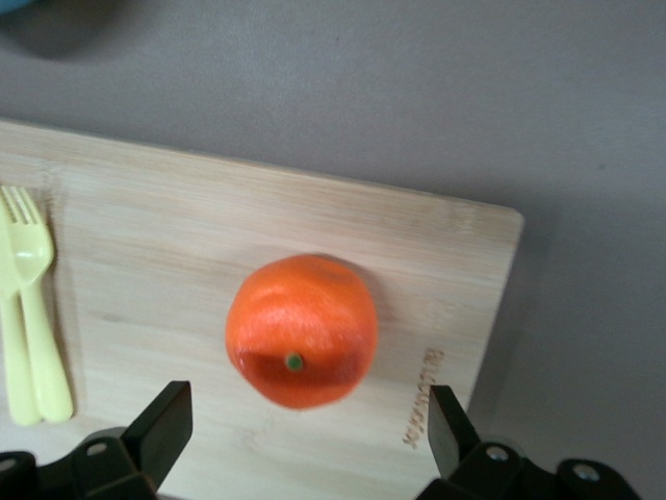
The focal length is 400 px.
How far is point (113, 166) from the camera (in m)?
0.22
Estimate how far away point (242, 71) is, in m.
0.21
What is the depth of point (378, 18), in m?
0.20
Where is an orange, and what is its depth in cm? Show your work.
Position in the image: (302, 320)
Endpoints: (301, 255), (301, 407)
Size in pixels = 407 − 255 = 152 px
Actual size ≈ 7.2 cm
Depth = focal length × actual size / size in pixels = 400 × 7.2 / 152 = 18.9 cm
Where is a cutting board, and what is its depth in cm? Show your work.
Position in the image: (160, 229)
Endpoints: (50, 302), (477, 374)
Size in pixels = √((477 − 50)² + (374 − 302)²) = 433 px
Actual size ≈ 26.2 cm
Depth = focal length × actual size / size in pixels = 400 × 26.2 / 433 = 24.2 cm
